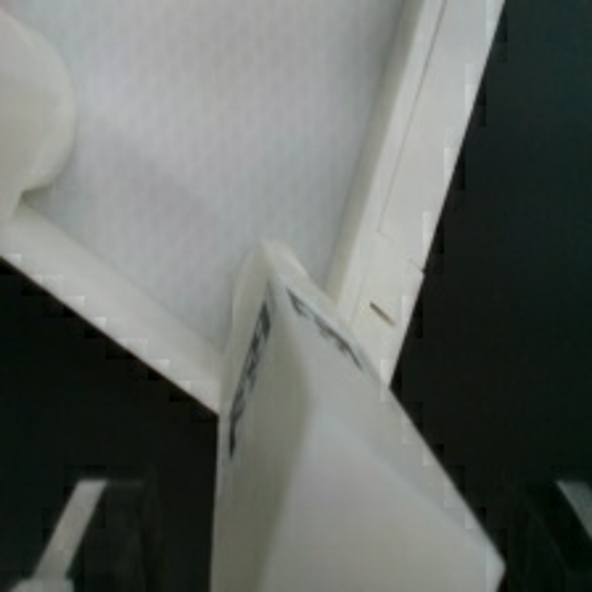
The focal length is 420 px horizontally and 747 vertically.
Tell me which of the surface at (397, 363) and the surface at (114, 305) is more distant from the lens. The surface at (397, 363).
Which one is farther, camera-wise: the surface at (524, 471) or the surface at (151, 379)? The surface at (524, 471).
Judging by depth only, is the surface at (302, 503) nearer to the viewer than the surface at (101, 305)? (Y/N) Y.
